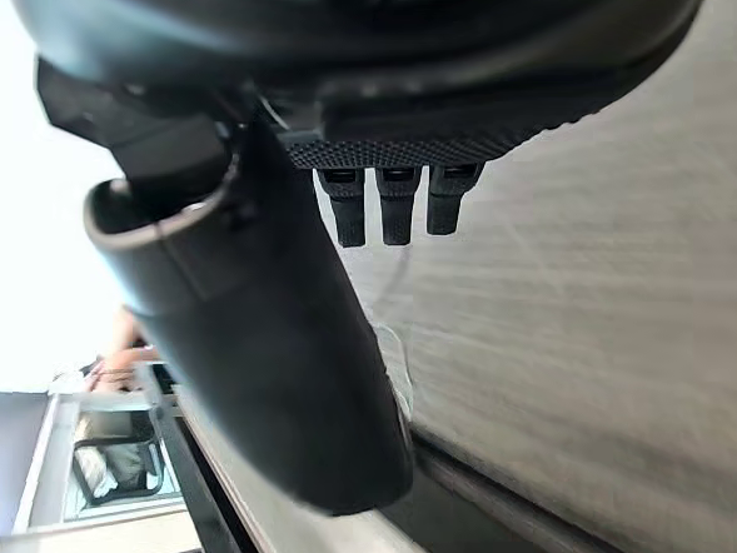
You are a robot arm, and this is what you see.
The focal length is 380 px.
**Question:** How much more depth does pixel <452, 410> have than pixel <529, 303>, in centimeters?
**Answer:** ~12.3 centimetres

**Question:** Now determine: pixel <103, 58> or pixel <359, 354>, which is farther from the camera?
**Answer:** Pixel <359, 354>

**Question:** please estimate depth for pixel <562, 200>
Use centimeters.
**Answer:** ~69.3 centimetres

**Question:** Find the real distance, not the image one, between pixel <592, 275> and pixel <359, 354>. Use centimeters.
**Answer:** ~68.1 centimetres

